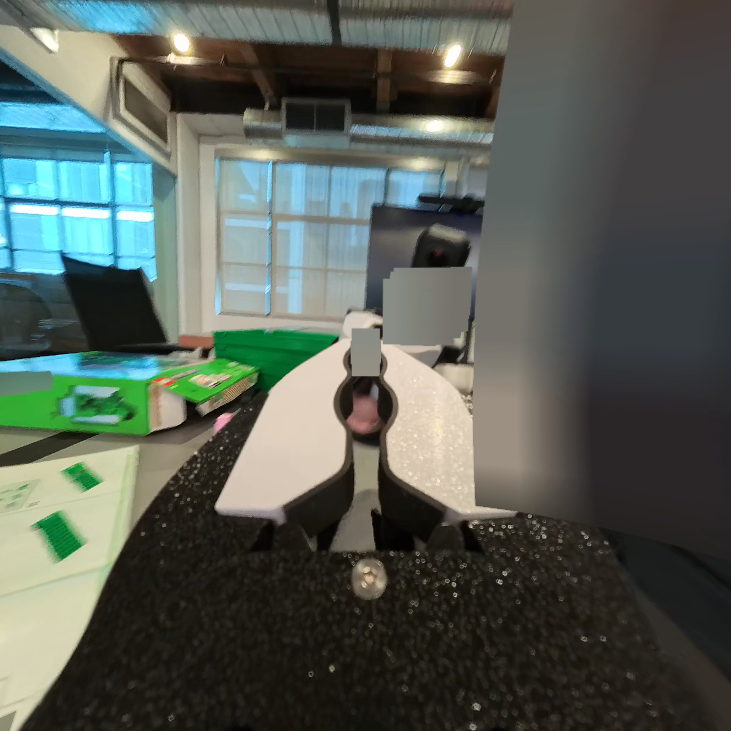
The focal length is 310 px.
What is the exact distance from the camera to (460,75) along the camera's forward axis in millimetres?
2891

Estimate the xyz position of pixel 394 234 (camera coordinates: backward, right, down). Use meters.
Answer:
(-2.793, 0.262, -1.191)

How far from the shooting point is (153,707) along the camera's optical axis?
0.038 m

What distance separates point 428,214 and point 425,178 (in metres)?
1.690

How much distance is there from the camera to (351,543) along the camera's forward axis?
244 mm

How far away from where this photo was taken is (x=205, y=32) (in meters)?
2.135

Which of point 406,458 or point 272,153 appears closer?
point 406,458

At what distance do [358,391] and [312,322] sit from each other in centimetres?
421.7

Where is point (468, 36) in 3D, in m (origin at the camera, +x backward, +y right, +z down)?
(-2.029, 0.681, -2.175)

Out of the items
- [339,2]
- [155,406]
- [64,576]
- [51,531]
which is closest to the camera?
[64,576]

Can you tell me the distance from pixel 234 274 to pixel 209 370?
14.088 feet

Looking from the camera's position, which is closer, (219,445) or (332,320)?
(219,445)

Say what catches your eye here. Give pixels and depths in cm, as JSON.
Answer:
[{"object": "open green box", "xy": [117, 391], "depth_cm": 40.0}]

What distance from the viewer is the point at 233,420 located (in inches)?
3.36

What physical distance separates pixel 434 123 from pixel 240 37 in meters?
1.902

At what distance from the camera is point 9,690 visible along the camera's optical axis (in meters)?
0.133

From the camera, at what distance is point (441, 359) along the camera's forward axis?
0.675 feet

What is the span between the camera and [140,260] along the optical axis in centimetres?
418.3
